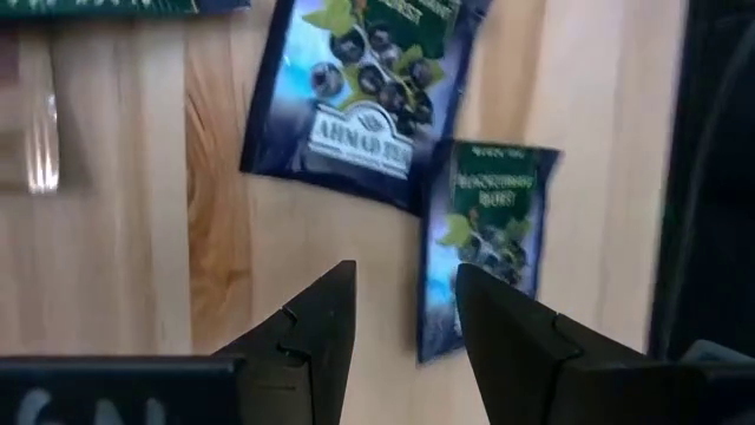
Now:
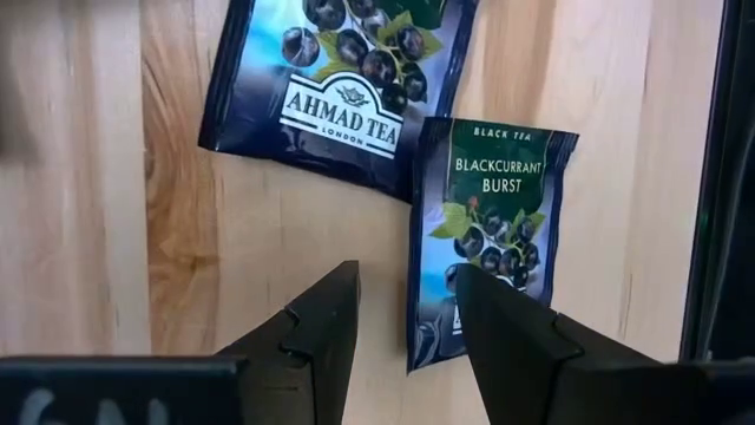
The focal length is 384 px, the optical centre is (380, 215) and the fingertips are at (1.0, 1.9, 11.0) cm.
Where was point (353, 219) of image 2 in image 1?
[370, 233]
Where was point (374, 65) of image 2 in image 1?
[390, 95]
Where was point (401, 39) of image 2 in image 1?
[412, 70]
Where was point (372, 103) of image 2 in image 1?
[387, 128]
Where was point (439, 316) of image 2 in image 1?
[443, 317]
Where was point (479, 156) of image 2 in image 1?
[478, 173]
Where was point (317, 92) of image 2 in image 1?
[341, 120]
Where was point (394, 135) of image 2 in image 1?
[406, 156]
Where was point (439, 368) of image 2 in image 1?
[442, 363]
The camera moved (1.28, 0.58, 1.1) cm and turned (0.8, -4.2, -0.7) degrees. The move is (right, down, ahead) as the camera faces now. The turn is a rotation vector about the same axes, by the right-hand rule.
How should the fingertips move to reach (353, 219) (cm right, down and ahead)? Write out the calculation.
Match in image 1: (370, 233)
Lens distortion: small
Without the rotation = (370, 233) rotated by (-0.8, 4.2, 0.7) degrees = (398, 238)
Disparity in x = 398 − 353 = 45 px
Pixels from centre = 398 − 380 = 18 px
Depth = (focal length × move right − pixels from centre × move ahead) ÷ disparity = (384 × 1.28 − 18 × 1.1) ÷ 45 = (491.52 − 19.8) ÷ 45 = 471.72 ÷ 45 = 10.5 cm
Right of the camera = (x − centre x) × depth ÷ focal length = (353 − 380) × 10.5 ÷ 384 = -0.7 cm
Down from the camera = (y − centre y) × depth ÷ focal length = (219 − 215) × 10.5 ÷ 384 = 0.1 cm
From the fingertips = (right, down, depth) − fingertips = (-0.7, 0.1, 10.5) − (1.0, 1.9, 11.0) = (-1.7, -1.8, -0.5) cm
Between the fingers? no
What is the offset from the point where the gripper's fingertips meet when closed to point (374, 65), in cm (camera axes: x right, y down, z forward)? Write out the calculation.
Match in image 1: (390, 95)
Lens distortion: small
Without the rotation = (390, 95) rotated by (-0.8, 4.2, 0.7) degrees = (420, 101)
Disparity in x = 420 − 374 = 46 px
Pixels from centre = 420 − 380 = 40 px
Depth = (focal length × move right − pixels from centre × move ahead) ÷ disparity = (384 × 1.28 − 40 × 1.1) ÷ 46 = (491.52 − 44) ÷ 46 = 447.52 ÷ 46 = 9.7 cm
Right of the camera = (x − centre x) × depth ÷ focal length = (374 − 380) × 9.7 ÷ 384 = -0.2 cm
Down from the camera = (y − centre y) × depth ÷ focal length = (65 − 215) × 9.7 ÷ 384 = -3.8 cm
From the fingertips = (right, down, depth) − fingertips = (-0.2, -3.8, 9.7) − (1.0, 1.9, 11.0) = (-1.2, -5.7, -1.3) cm
Between the fingers? no
